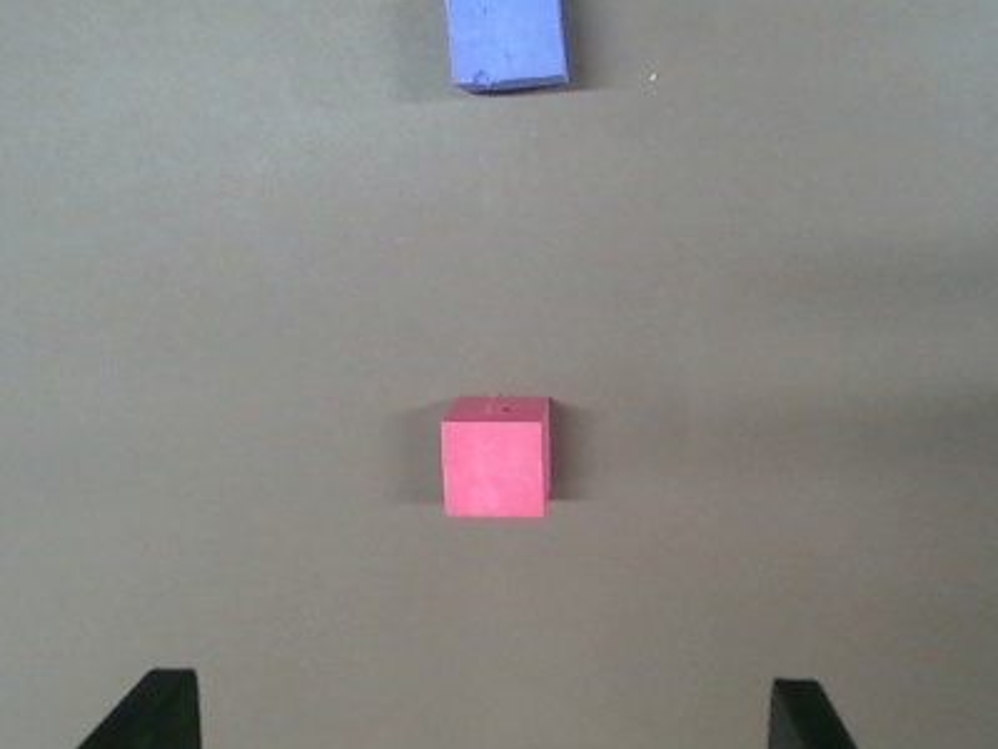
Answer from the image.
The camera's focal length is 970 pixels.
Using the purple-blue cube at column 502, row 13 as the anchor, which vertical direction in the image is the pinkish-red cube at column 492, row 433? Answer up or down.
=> Down.
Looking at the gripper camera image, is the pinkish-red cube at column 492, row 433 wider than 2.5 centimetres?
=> Yep.
